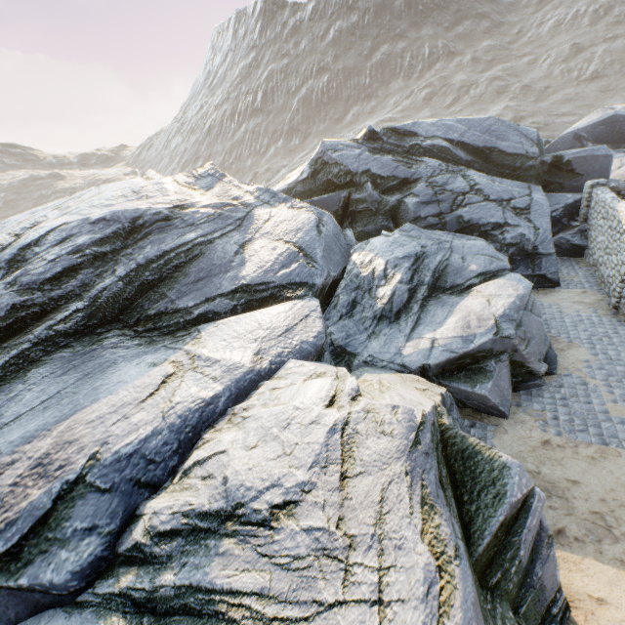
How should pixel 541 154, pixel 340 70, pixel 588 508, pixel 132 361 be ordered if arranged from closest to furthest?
pixel 588 508 < pixel 132 361 < pixel 541 154 < pixel 340 70

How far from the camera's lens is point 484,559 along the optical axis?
3494mm

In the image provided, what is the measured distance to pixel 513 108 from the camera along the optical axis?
42812 mm

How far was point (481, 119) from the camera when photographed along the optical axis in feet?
57.1

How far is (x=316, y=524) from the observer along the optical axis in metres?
3.46

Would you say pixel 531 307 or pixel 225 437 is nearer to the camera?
pixel 225 437

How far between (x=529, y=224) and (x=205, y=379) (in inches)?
540

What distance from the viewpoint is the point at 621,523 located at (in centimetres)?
544

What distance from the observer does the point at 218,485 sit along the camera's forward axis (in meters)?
4.25

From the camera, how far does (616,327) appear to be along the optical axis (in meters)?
9.95

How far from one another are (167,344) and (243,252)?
3.89 meters

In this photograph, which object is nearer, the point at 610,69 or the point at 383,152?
the point at 383,152

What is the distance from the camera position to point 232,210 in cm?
1191

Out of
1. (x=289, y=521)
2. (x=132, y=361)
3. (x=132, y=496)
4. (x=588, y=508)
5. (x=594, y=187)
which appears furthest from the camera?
(x=594, y=187)

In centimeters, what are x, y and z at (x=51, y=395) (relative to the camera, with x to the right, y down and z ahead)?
(-569, 180, 681)

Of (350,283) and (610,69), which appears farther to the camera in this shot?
(610,69)

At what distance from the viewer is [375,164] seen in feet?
51.1

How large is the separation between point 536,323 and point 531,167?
36.6 feet

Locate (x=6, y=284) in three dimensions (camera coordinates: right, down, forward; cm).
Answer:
(-827, -75, 844)

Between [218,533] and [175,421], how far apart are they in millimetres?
2274

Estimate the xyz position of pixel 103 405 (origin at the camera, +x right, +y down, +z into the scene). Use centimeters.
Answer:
(-409, 182, 610)

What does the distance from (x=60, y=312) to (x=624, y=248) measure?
17.0 meters

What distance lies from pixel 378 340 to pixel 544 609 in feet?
19.4
